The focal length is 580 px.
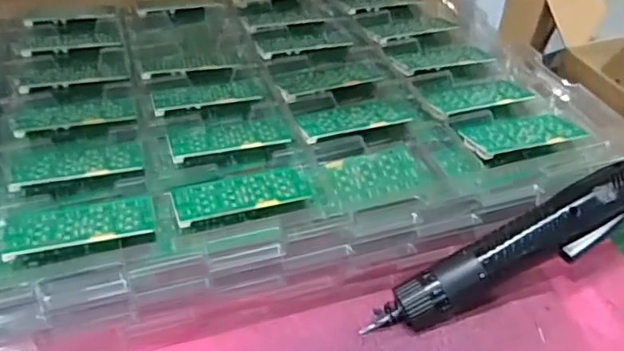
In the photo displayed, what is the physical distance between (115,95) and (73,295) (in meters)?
0.206

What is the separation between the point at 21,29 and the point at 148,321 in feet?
1.266

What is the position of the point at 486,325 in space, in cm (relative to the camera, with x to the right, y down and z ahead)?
(12.5, 10.7, 41.9)

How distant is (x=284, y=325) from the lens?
42.2cm

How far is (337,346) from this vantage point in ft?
1.334

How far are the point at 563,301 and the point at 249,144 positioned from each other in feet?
0.871

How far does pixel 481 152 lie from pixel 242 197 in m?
0.188

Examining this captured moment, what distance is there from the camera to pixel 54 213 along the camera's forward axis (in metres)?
0.406

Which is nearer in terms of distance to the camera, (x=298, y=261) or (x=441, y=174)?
(x=298, y=261)

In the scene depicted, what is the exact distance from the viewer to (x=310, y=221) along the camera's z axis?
41.8 cm

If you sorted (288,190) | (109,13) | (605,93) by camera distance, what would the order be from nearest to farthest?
(288,190), (109,13), (605,93)

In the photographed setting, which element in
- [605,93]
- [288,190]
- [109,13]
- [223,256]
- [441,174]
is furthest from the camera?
[605,93]

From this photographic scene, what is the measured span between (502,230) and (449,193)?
0.053 m

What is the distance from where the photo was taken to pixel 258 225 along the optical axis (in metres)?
0.419

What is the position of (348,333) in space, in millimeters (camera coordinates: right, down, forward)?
(26, 112, 415)

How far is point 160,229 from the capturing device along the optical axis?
1.306 ft

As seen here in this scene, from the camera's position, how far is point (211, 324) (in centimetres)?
41.1

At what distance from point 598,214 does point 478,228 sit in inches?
3.21

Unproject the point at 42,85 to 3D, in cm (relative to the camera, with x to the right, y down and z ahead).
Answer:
(-24.5, -8.2, 53.2)

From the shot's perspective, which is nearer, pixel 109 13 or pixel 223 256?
pixel 223 256

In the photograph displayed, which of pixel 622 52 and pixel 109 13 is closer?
pixel 109 13

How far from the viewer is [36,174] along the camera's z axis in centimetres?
42.7

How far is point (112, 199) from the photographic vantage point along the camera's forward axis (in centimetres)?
42.3
